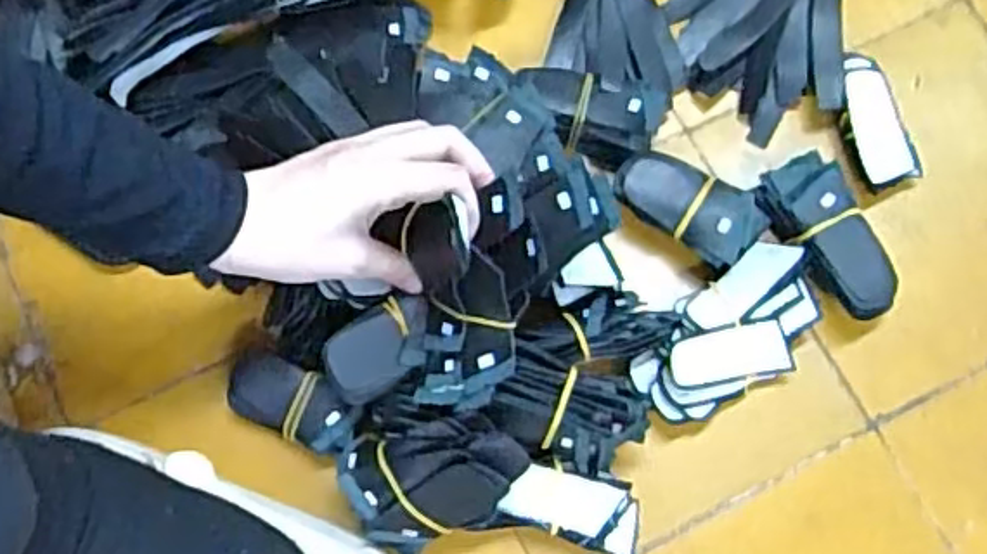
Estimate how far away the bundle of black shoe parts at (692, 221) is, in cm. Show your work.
Edges: (628, 159), (750, 247)
Physical size ≈ 8.6 cm
Size in pixels = √((750 − 628)² + (247 − 159)²) = 150 px
Focal length ≈ 970 px
Depth = focal length × physical size / size in pixels = 970 × 8.6 / 150 = 55.6 cm
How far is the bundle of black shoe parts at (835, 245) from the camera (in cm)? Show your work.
Edges: (787, 162), (871, 319)
Physical size ≈ 10.1 cm
Size in pixels = √((871 − 787)² + (319 − 162)²) = 178 px
Depth = focal length × physical size / size in pixels = 970 × 10.1 / 178 = 55.0 cm
